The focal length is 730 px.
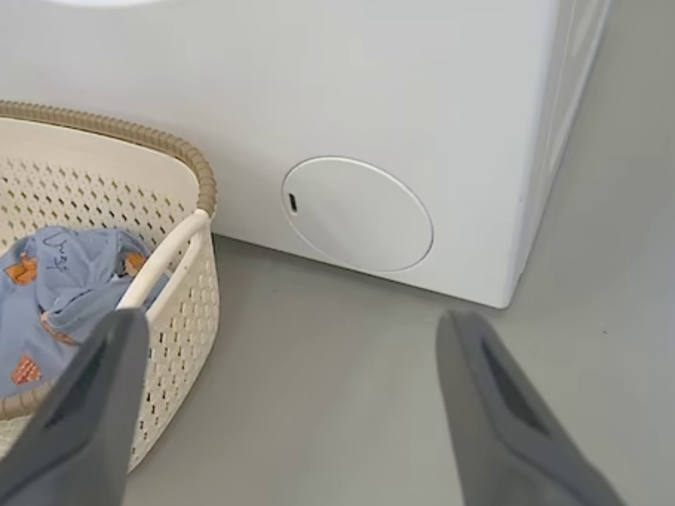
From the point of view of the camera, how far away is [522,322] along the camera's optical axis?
508mm

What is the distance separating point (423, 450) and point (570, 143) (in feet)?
0.99

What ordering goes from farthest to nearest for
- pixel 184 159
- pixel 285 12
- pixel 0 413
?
pixel 184 159 → pixel 285 12 → pixel 0 413

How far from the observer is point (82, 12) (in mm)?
430

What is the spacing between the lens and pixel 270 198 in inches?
19.43

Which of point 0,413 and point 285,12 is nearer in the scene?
point 0,413

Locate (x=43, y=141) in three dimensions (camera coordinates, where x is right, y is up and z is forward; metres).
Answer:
(-0.209, 0.079, 0.504)

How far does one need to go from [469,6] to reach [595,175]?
0.30 metres

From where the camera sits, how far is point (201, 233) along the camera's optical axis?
394 millimetres

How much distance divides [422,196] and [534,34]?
13.0 cm

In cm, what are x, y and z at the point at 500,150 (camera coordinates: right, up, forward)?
(8.3, 5.3, 39.1)

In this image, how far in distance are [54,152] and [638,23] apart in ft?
1.85

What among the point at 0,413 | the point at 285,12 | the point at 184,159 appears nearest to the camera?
the point at 0,413

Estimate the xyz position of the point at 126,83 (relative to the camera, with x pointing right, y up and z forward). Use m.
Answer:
(-0.137, 0.109, 0.462)

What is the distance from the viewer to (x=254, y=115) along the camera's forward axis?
1.446 feet

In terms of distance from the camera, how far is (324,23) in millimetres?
372

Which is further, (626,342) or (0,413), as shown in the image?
(626,342)

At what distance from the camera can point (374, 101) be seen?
39.9cm

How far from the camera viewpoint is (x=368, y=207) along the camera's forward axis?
18.26 inches

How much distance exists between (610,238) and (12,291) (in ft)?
1.36

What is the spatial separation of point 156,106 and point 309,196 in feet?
0.38

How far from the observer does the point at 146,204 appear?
1.637ft
